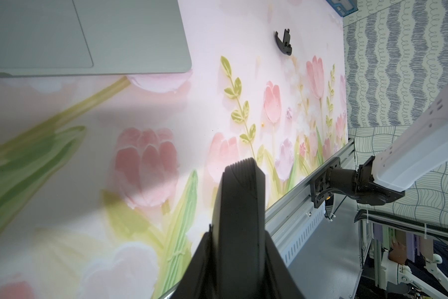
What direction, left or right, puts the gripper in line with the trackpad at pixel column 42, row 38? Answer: left
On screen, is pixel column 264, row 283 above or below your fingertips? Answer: below
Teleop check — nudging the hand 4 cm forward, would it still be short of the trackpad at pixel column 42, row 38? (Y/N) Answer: Y
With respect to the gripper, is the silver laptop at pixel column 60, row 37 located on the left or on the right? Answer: left
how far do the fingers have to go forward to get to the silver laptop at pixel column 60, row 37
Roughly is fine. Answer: around 7 cm
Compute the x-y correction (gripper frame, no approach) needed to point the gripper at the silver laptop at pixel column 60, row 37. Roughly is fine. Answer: 12 cm left, 10 cm up
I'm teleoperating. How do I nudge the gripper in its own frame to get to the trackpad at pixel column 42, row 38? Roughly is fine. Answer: 13 cm left, 10 cm up, 7 cm forward
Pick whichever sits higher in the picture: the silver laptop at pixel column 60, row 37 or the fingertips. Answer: the silver laptop at pixel column 60, row 37
